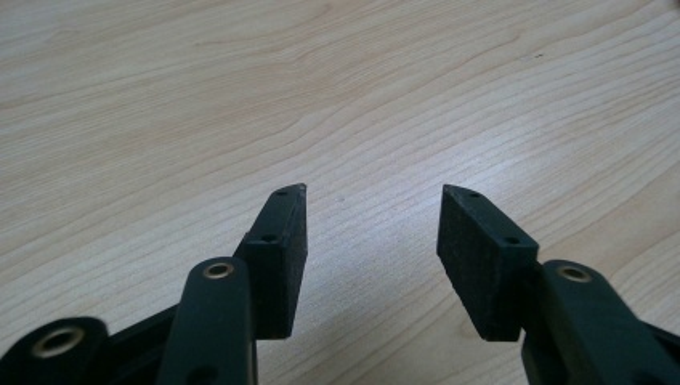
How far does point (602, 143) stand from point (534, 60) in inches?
2.68

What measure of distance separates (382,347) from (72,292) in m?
0.127

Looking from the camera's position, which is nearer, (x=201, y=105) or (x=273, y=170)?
(x=273, y=170)

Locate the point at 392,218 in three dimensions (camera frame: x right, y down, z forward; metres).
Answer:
(0.023, 0.012, 0.157)

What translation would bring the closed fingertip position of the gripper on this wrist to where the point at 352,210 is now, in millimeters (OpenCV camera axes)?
(-4, 1, 46)

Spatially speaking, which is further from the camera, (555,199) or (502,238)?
(555,199)

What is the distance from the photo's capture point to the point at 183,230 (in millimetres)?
156

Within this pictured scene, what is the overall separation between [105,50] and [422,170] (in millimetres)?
217

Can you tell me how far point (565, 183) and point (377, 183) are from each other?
0.294 ft

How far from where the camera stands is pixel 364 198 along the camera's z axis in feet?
0.534

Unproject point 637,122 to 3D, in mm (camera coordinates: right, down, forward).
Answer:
(159, -38, 185)

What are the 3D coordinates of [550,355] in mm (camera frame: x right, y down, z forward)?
(39, 30, 64)

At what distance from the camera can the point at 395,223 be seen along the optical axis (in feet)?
0.510

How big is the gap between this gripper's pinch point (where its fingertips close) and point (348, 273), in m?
0.040

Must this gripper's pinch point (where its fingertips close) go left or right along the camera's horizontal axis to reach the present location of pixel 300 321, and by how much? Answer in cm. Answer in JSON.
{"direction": "left", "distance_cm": 2.5}

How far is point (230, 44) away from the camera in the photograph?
0.743 feet

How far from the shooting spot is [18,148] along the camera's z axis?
18.2cm

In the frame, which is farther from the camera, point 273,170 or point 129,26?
point 129,26

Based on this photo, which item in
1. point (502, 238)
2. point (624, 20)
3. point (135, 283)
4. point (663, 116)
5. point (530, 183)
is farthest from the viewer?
point (624, 20)

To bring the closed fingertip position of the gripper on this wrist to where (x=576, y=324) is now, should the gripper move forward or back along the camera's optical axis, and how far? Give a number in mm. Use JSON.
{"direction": "back", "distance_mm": 59}

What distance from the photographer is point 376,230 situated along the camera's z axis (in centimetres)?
15.4

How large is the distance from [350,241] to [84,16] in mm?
255

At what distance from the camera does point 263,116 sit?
0.191 metres

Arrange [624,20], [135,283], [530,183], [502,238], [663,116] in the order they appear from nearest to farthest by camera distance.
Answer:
1. [502,238]
2. [135,283]
3. [530,183]
4. [663,116]
5. [624,20]

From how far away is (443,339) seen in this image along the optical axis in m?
0.130

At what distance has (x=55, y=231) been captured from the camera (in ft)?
0.511

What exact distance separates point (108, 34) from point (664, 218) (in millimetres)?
335
